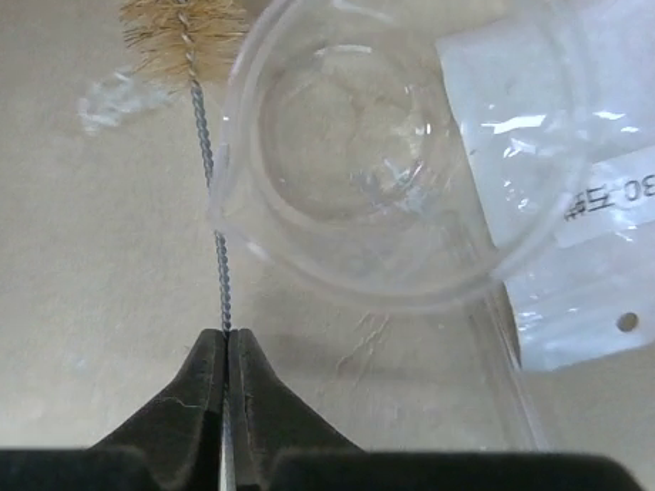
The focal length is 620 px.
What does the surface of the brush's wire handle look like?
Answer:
It has a twisted, rope-like texture.
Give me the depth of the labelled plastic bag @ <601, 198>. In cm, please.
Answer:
17.5 centimeters
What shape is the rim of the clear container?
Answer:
It is round, with a small pointed spout on one side.
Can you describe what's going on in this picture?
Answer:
A dark gripper is closed around the twisted wire handle of a brush with tan bristles. Beside it is a clear, see-through container, and a plastic bag with a printed label lies on the right. Everything is over a plain beige surface.
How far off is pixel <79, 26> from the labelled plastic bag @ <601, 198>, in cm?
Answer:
14.3 centimeters
